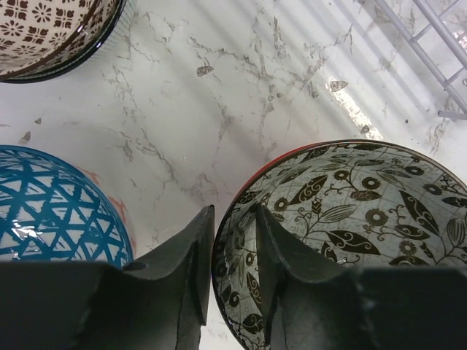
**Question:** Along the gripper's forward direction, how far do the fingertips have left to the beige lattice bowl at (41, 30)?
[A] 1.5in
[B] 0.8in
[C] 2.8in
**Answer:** C

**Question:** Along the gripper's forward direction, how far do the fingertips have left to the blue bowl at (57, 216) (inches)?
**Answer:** 0.7in.

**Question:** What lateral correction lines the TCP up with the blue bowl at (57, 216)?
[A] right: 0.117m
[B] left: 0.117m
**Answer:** B

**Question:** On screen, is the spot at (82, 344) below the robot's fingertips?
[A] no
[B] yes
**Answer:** B

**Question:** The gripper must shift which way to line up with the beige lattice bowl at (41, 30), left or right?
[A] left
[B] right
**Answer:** A

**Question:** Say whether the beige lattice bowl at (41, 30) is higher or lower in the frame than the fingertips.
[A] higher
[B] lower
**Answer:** A

